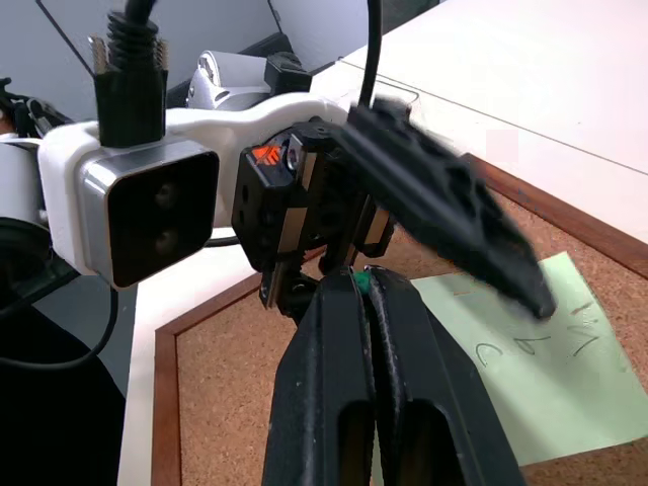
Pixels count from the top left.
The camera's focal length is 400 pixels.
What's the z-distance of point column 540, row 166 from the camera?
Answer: About 29.6 cm
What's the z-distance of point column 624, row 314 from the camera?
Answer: About 18.2 cm
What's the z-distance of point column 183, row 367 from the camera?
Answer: About 27.4 cm
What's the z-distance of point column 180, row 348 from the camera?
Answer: About 28.9 cm
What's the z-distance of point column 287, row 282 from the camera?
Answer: About 14.8 cm
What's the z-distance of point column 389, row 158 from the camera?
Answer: About 11.5 cm
